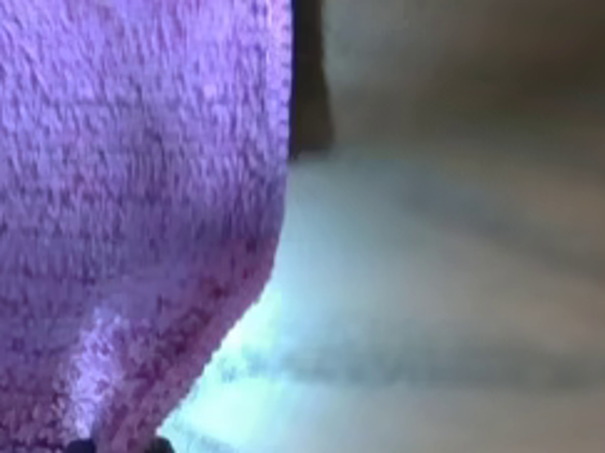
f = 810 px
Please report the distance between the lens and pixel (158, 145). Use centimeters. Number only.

13.1

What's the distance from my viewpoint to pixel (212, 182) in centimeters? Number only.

13.2

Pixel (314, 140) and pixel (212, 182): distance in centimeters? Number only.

1.8

